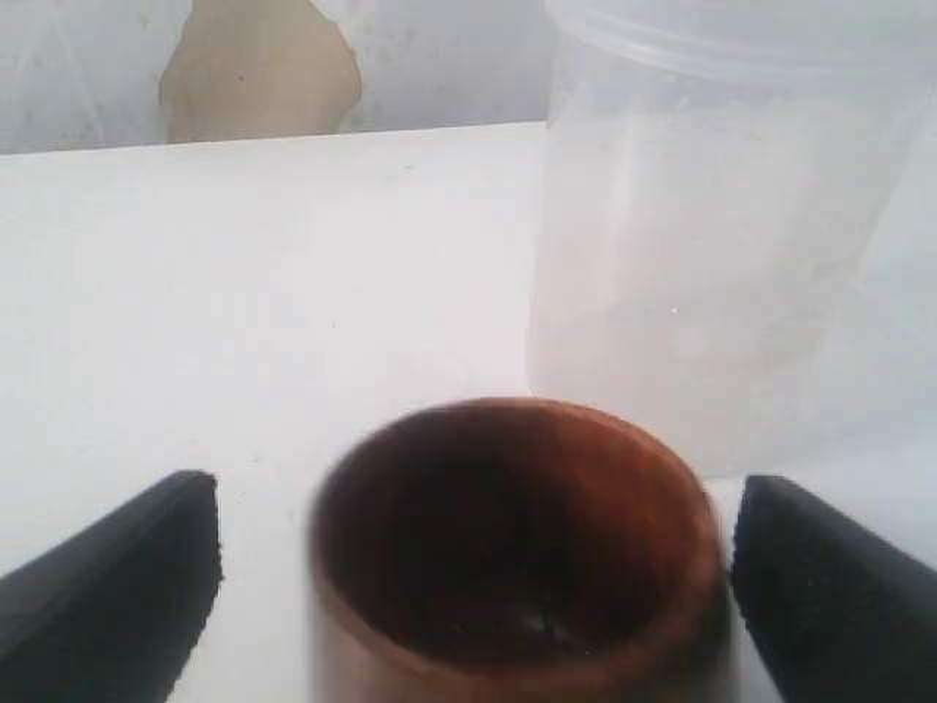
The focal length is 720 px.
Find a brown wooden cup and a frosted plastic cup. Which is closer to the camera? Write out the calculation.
Brown wooden cup: at (511, 549), depth ≈ 16.3 cm
Frosted plastic cup: at (703, 249), depth ≈ 19.4 cm
Comparison: 16.3 < 19.4
Closer to the camera: brown wooden cup
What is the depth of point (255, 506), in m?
0.22
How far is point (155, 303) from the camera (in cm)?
30.5
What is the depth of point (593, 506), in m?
0.15
